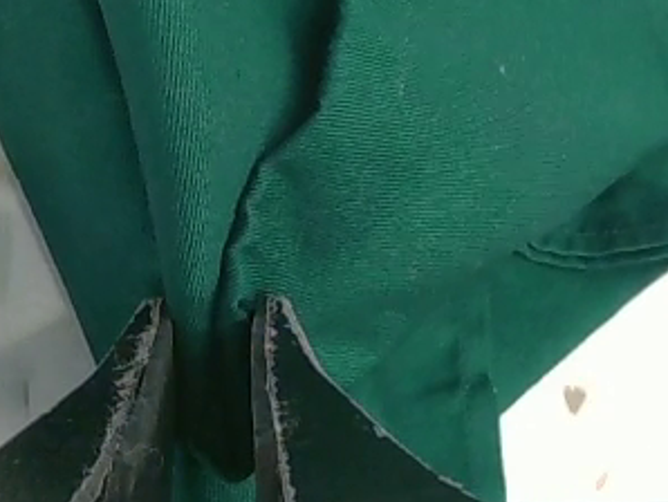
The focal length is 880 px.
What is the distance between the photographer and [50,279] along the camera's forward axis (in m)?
0.18

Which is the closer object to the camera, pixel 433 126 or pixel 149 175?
pixel 149 175

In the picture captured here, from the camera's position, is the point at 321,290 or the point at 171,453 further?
the point at 321,290

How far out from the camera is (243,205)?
0.491 ft

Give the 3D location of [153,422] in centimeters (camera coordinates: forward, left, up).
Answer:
(10.1, 2.1, -2.0)

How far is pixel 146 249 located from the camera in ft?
0.53

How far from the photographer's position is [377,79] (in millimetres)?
167

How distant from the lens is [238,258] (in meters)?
0.15

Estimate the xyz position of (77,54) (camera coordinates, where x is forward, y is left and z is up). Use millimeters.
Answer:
(154, 47, 36)

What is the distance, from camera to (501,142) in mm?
196

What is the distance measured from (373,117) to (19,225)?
0.07 meters

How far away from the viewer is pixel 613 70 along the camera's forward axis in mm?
237

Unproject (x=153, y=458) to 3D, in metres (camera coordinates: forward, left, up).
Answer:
(0.102, 0.021, -0.024)

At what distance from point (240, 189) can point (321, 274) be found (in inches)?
0.94

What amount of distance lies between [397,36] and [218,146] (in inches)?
2.02

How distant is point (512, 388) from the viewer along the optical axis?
9.80 inches

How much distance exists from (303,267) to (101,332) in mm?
44

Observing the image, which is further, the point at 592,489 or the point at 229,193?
the point at 592,489

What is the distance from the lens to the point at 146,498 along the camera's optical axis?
0.10 metres

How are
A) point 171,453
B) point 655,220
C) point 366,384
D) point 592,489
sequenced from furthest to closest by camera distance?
point 592,489 → point 655,220 → point 366,384 → point 171,453

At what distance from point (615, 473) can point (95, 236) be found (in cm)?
26.7

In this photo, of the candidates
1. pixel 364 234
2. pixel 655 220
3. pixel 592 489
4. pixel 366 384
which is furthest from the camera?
pixel 592 489
